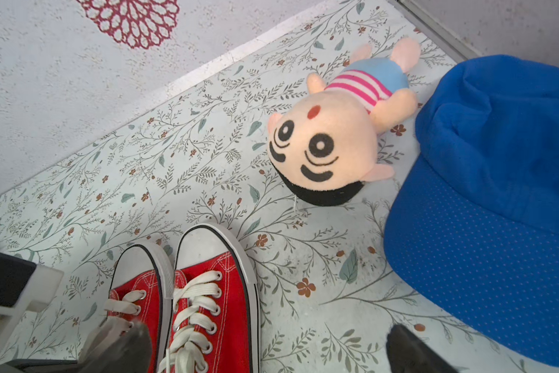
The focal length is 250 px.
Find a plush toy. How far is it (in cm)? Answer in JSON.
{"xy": [322, 140], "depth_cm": 22.2}
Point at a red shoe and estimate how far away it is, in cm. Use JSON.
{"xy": [208, 366], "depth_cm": 19.5}
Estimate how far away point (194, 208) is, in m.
0.370
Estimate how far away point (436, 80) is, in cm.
31.3
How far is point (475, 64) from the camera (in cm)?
25.4
